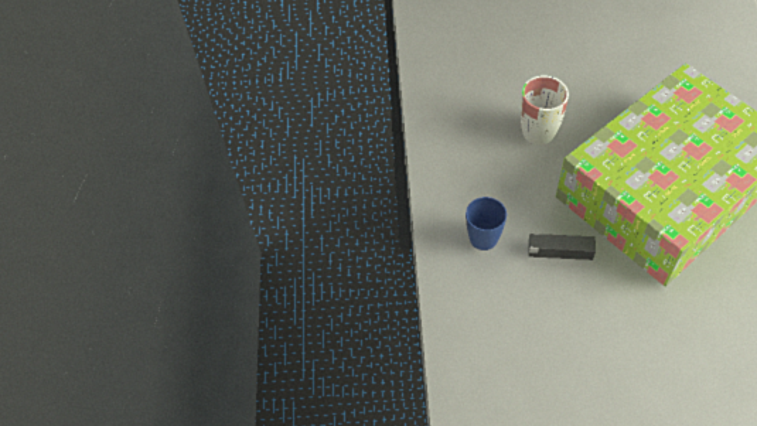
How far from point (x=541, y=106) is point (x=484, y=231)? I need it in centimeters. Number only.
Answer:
22.6
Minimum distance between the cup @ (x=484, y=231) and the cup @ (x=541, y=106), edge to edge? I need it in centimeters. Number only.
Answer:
12.8
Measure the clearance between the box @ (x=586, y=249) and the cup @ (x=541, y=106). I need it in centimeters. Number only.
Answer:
14.4
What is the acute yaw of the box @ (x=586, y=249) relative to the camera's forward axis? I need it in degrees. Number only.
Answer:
80
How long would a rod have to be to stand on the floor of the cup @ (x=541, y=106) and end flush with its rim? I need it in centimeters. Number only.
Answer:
7.1
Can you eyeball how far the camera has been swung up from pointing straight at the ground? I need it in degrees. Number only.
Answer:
35
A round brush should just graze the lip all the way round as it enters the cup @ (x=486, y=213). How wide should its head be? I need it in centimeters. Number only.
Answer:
4.4
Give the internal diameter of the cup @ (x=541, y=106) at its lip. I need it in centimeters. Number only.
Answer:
5.2
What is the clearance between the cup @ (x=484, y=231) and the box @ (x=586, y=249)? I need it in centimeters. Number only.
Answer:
3.2
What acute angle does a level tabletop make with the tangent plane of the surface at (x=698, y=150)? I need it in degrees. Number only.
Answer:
0
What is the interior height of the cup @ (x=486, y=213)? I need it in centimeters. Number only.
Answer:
4.5
